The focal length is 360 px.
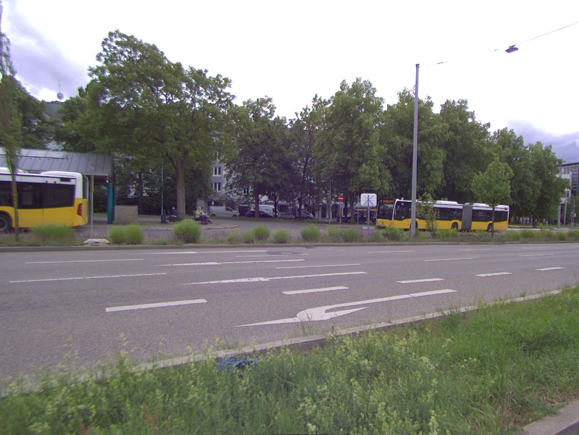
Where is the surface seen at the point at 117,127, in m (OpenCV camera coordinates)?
(-11.53, -5.80, 24.27)

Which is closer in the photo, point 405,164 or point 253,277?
point 253,277

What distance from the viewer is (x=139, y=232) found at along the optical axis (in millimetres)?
14691

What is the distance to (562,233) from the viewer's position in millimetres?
30111

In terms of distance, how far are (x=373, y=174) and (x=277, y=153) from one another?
13144mm

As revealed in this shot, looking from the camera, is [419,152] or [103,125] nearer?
[103,125]

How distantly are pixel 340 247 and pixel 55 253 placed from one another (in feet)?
34.7

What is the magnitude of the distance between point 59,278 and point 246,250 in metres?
7.10

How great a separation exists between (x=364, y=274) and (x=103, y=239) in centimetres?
1040

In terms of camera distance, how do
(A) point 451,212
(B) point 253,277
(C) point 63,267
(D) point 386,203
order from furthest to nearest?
(A) point 451,212 → (D) point 386,203 → (C) point 63,267 → (B) point 253,277

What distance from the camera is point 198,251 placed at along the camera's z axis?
12.7 meters

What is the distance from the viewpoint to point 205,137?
29.0 meters

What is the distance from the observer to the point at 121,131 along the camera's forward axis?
29.3 m

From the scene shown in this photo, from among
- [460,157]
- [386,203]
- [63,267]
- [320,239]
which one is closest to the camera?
[63,267]

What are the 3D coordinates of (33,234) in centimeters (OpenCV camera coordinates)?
(-906, 58, 1291)

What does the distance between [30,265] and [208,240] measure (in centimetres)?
724

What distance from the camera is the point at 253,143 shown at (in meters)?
42.6

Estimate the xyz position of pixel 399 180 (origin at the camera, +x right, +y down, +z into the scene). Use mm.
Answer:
(12322, -3969, 39611)

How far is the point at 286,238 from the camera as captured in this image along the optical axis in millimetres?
17415

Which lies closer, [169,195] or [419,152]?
[419,152]

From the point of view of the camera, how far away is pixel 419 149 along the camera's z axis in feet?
124

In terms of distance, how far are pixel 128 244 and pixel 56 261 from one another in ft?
15.9

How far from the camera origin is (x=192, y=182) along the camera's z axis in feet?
156
